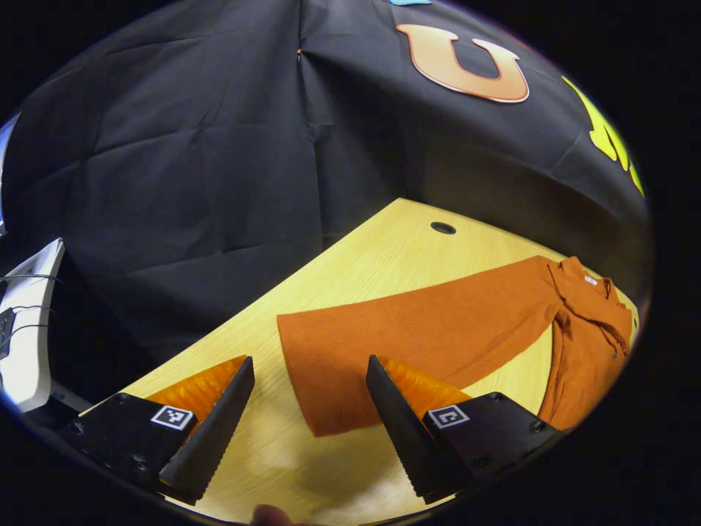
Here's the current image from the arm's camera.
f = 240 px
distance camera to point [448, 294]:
0.248 m
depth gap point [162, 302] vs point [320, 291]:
0.205 m
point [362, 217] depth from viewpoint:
0.616 m
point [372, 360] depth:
0.140 m
